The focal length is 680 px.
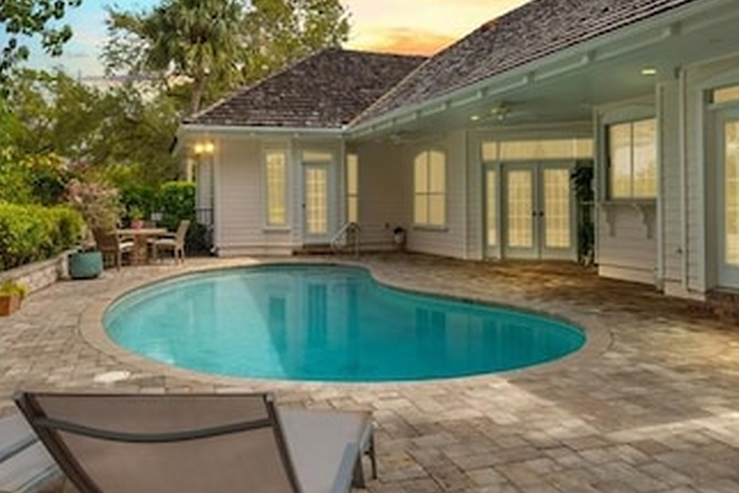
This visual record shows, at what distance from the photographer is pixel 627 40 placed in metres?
7.05

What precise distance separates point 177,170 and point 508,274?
19934 millimetres

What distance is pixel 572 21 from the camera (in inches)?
381

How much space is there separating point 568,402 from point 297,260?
34.5 feet

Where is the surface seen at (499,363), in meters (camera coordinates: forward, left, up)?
(7.13, -1.34, -1.19)

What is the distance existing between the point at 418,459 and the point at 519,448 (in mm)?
583

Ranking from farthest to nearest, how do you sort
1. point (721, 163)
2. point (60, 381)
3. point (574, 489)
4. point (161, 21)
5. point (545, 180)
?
1. point (161, 21)
2. point (545, 180)
3. point (721, 163)
4. point (60, 381)
5. point (574, 489)

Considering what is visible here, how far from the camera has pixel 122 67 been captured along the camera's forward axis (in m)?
28.4

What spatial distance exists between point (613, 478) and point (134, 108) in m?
28.0

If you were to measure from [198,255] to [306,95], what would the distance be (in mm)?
4747

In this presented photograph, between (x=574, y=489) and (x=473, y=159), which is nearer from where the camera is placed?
(x=574, y=489)

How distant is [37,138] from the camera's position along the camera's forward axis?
27.8 metres

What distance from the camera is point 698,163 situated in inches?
320

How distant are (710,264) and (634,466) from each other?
540 cm

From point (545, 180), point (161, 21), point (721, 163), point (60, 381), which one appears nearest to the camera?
point (60, 381)

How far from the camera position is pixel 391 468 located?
363 cm

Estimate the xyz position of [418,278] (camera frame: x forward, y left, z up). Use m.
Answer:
(11.54, -0.84, -0.51)

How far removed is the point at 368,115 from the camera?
16003mm

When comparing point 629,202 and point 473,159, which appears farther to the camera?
point 473,159

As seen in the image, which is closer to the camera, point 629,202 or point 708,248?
point 708,248

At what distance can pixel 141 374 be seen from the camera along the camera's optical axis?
5636mm

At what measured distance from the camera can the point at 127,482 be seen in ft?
6.64

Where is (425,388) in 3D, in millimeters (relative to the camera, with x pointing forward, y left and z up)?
(5159, -423, -1041)
